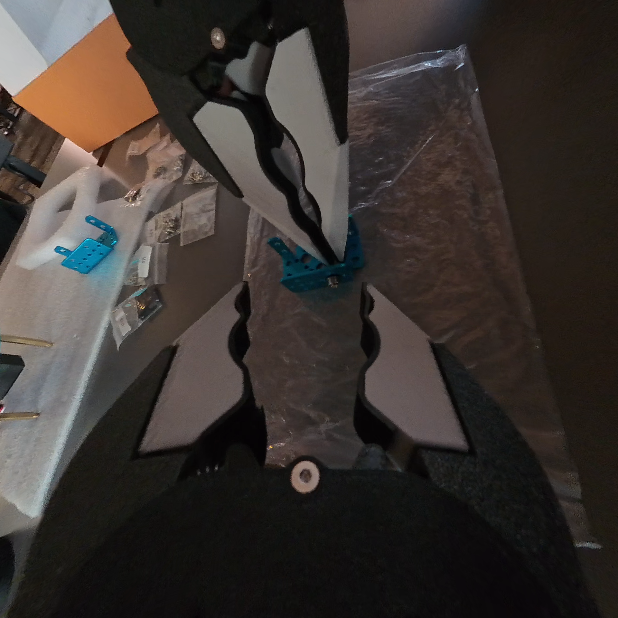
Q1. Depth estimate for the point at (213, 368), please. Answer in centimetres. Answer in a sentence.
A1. Relative to the camera, the point at (213, 368) sits at a depth of 8.1 cm.

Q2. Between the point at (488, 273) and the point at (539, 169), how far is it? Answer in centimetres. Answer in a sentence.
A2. Between the point at (539, 169) and the point at (488, 273), the distance is 6.8 cm.

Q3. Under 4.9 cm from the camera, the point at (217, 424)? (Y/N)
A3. N

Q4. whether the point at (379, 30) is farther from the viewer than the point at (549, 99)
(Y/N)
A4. Y

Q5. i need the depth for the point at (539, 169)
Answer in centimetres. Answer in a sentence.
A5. The distance from the camera to the point at (539, 169) is 14.6 cm.

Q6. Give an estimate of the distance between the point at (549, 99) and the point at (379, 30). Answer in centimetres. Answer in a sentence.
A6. The distance from the point at (549, 99) to the point at (379, 30) is 16.4 cm.

